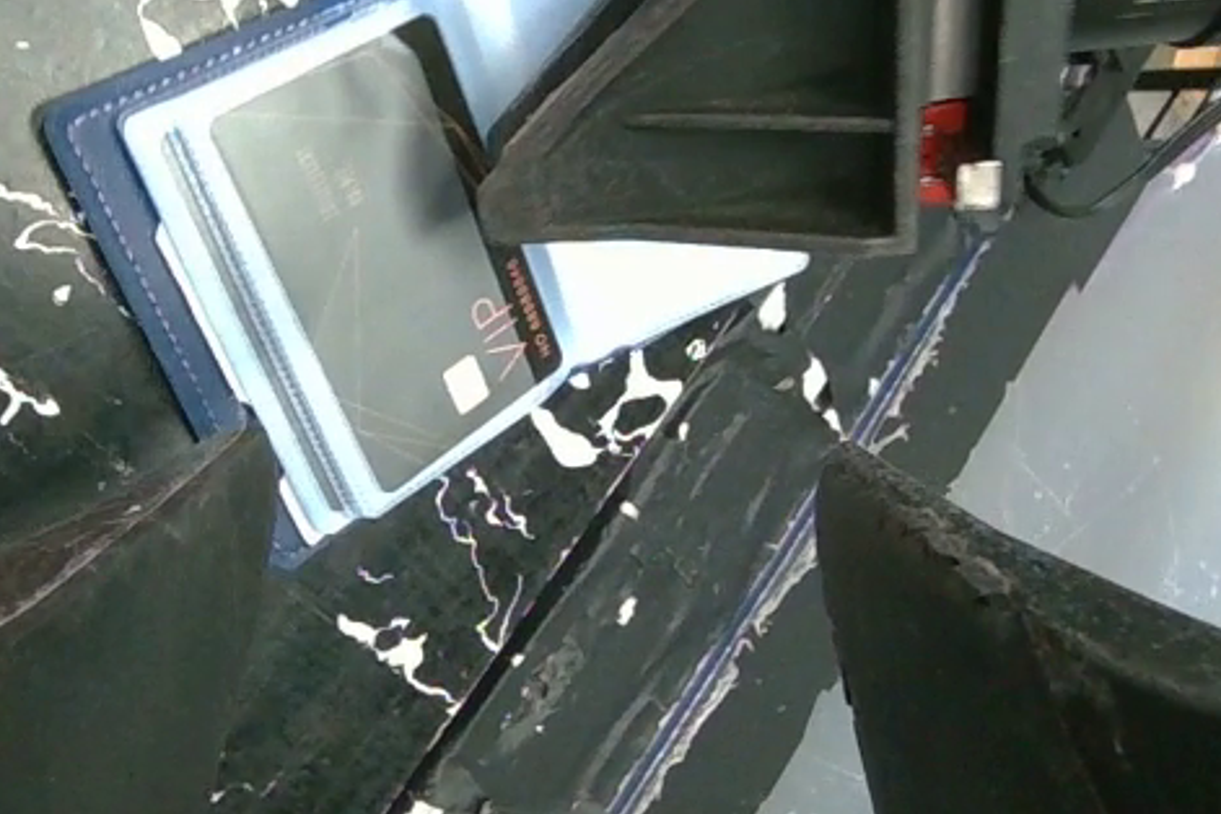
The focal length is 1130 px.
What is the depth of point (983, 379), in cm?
38.9
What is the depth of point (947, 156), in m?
0.196
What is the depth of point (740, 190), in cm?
20.9
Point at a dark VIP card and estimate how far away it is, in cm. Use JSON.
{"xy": [348, 149], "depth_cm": 21.7}
